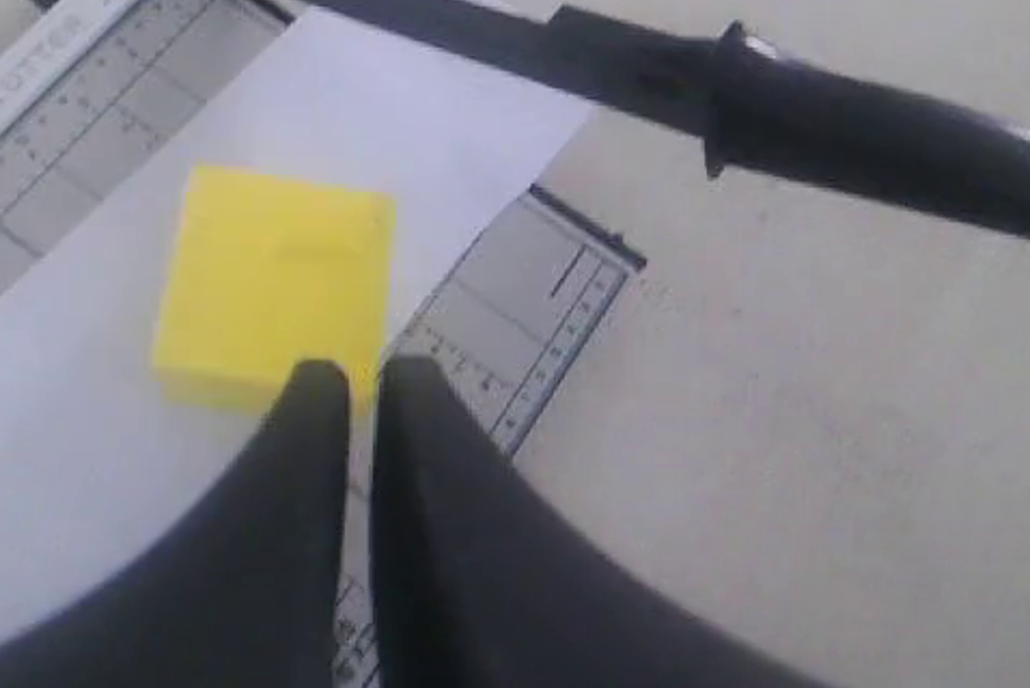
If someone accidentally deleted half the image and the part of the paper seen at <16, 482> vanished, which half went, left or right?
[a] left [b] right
[a] left
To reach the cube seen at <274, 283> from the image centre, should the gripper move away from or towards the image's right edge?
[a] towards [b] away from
[b] away from
